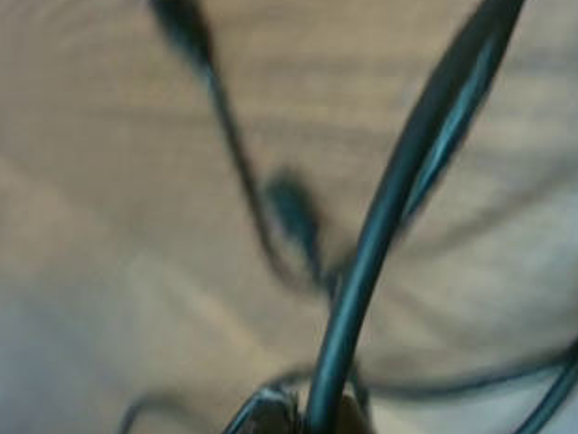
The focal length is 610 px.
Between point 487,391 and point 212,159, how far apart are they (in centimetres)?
13.7

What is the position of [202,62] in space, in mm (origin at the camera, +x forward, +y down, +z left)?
(245, -62, 34)

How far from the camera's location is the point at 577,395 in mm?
154

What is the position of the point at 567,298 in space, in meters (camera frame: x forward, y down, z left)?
(0.153, 0.021, -0.072)

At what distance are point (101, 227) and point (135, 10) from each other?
0.109 metres

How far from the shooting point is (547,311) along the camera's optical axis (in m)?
0.157

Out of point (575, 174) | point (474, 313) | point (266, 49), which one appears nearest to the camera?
point (575, 174)

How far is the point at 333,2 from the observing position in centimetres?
19.7

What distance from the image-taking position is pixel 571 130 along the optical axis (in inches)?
5.83

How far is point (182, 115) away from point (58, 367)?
190mm

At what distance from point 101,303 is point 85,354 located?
0.038 meters

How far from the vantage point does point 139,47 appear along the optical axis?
0.910 ft

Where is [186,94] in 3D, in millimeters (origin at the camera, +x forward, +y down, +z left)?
(256, -52, 43)

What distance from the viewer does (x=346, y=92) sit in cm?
19.7

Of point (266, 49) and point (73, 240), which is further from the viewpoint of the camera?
point (73, 240)

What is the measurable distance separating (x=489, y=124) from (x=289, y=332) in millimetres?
108

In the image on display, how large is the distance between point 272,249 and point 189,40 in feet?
0.304

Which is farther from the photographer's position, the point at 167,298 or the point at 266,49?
the point at 167,298

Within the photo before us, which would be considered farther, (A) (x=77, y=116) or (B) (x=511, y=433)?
(A) (x=77, y=116)

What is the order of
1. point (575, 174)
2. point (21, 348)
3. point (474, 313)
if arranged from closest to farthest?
1. point (575, 174)
2. point (474, 313)
3. point (21, 348)

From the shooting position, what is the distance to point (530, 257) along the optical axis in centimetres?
15.9

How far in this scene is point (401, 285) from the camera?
0.189 meters

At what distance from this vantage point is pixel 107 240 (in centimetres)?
31.1
